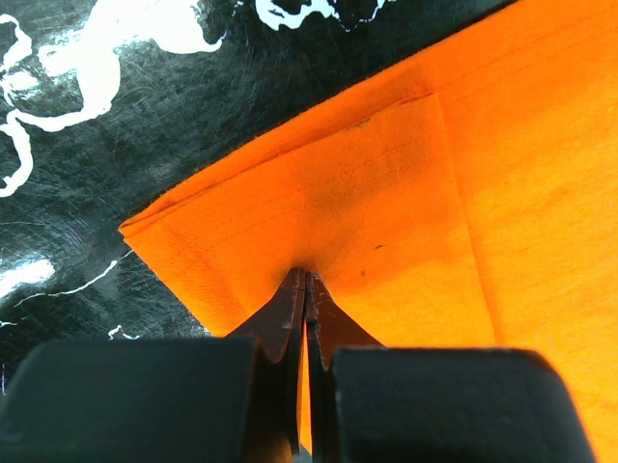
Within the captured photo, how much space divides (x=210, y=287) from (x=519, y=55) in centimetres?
13.3

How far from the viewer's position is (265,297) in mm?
149

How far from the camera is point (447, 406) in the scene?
3.1 cm

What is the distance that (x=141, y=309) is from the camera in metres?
0.150

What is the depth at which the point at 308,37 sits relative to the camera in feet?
0.365

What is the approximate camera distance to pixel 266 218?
13.4cm

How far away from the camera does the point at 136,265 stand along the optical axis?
140mm

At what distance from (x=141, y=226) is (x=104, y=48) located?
5.5 centimetres

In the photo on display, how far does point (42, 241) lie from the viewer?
0.430ft

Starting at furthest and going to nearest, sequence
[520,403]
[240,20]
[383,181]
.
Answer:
[383,181], [240,20], [520,403]

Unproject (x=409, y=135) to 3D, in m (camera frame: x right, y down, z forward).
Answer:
(0.033, -0.034, 0.126)

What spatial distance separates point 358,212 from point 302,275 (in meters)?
0.031

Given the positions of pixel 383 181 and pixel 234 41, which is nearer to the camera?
pixel 234 41

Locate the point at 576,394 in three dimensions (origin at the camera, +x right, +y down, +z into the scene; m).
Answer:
(0.140, 0.084, 0.196)

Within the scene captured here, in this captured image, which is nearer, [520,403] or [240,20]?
[520,403]

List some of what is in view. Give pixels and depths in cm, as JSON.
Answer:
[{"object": "orange cloth", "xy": [319, 212], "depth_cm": 13.6}]

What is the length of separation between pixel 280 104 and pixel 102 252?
0.083 metres

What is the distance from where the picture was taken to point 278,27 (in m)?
0.109
